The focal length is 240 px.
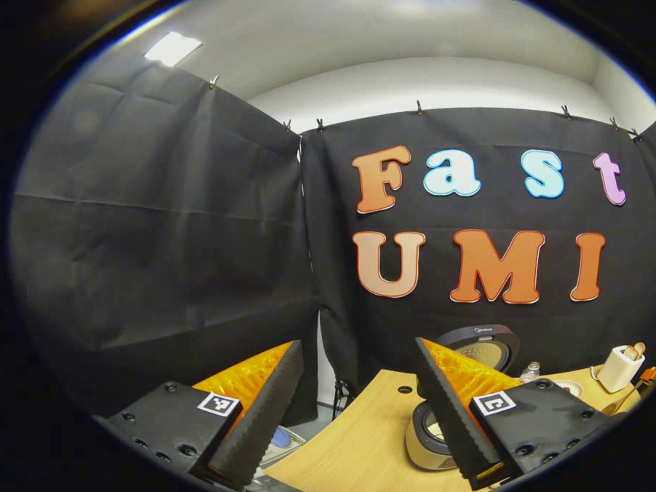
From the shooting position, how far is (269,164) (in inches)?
37.80

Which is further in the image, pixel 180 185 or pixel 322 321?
pixel 322 321

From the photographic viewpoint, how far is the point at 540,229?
60.5 centimetres

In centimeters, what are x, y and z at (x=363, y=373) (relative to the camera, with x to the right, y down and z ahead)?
(17.6, 80.3, 109.4)

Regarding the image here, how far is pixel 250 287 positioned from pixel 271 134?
792 millimetres

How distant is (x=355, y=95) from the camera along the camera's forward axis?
42.13 inches

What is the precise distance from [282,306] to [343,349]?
1.445 ft

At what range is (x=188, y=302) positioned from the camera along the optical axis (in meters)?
0.583

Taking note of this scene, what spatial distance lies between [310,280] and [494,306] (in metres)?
0.846

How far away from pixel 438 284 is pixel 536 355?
599mm

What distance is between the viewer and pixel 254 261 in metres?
0.850

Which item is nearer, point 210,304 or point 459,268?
point 210,304

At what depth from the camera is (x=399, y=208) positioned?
91.5cm

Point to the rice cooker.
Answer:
(426,441)

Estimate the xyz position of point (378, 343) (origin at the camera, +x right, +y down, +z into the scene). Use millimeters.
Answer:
(230, 525, 994)

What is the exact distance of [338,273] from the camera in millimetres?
1110

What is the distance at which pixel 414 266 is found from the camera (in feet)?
2.882
